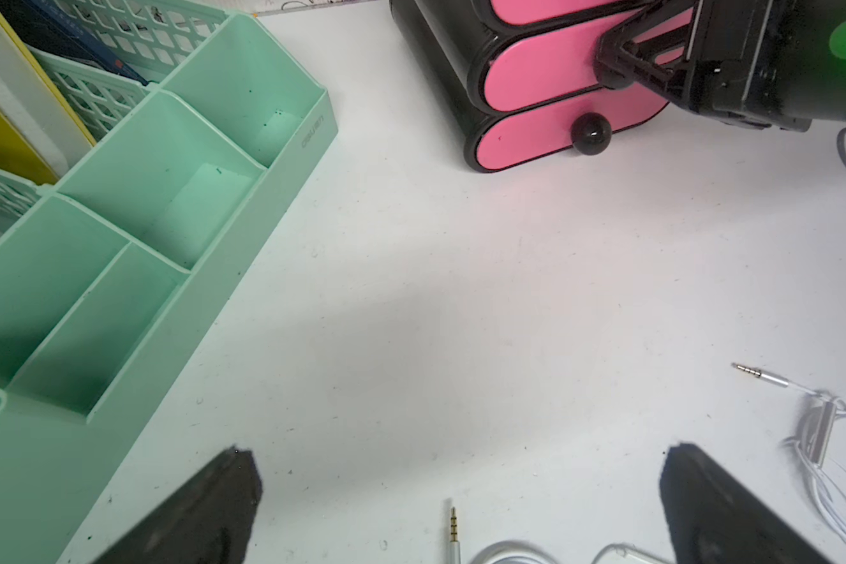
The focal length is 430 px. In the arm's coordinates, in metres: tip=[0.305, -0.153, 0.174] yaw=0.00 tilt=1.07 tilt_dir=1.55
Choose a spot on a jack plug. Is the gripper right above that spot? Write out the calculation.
Jack plug: pixel (453, 540)
Going straight down, the gripper lands at: (448, 509)
Offset right in the picture: about 0.003 m
Offset up in the picture: about -0.013 m
Picture right, in the arm's axes = (cos(yaw), sin(yaw)) = (cos(0.00), sin(0.00)) = (1.000, 0.000)
Picture up, in the arm's axes = (-sin(yaw), cos(yaw)) = (0.000, 1.000)
Move = offset right * picture right + offset up * picture up = 0.003 * (1.000, 0.000) + (-0.013) * (0.000, 1.000) = (0.003, -0.013) m
Goal = tip + move = (0.305, -0.153) + (0.003, -0.013) = (0.308, -0.166) m
Distance to move = sqrt(0.003^2 + (-0.013)^2) = 0.013 m
Lined up (within 0.02 m)? 0.013 < 0.02, so yes
